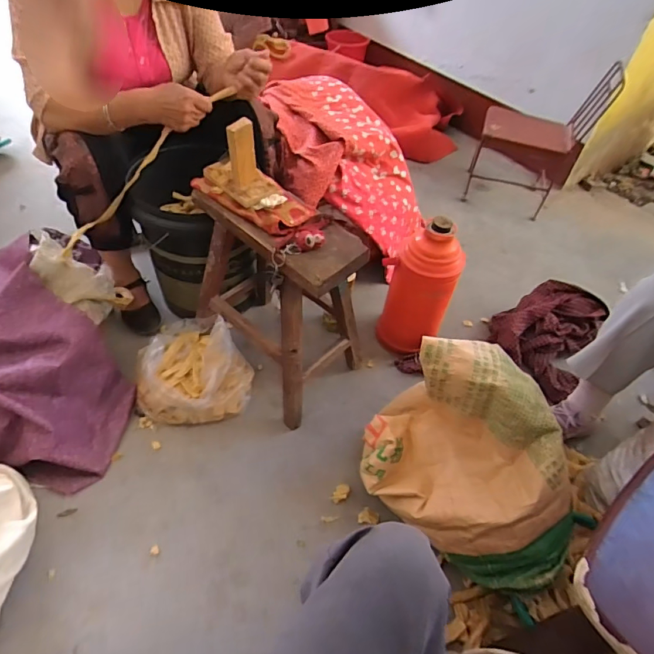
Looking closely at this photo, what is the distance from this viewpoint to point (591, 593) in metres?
0.470

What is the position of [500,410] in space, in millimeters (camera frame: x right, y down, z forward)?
(284, 137, 743)

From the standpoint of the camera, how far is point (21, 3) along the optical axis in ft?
2.796

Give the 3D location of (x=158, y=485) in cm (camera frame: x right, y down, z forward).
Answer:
(-34.7, 32.7, 93.4)

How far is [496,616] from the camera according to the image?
845mm

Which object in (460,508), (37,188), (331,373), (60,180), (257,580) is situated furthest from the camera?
(37,188)

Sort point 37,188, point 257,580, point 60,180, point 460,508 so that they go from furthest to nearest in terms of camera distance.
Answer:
point 37,188, point 60,180, point 257,580, point 460,508

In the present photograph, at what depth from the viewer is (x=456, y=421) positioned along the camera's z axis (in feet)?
2.893

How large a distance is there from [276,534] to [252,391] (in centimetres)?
33.8

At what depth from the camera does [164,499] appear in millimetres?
916

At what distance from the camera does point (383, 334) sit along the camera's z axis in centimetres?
120.0

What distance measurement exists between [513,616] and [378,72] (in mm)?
1953

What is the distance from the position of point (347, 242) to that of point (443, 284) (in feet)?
0.981

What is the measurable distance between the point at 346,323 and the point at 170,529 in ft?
1.807

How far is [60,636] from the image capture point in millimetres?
769

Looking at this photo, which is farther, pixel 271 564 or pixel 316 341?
pixel 316 341

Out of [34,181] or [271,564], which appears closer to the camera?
[271,564]

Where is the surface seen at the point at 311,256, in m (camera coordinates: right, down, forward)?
(-0.027, -0.123, 0.797)

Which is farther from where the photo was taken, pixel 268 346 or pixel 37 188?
pixel 37 188

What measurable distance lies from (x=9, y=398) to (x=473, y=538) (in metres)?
0.913

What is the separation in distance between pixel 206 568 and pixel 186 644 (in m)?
0.118

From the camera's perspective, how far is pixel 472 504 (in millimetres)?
764

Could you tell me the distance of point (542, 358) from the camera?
1.217 metres
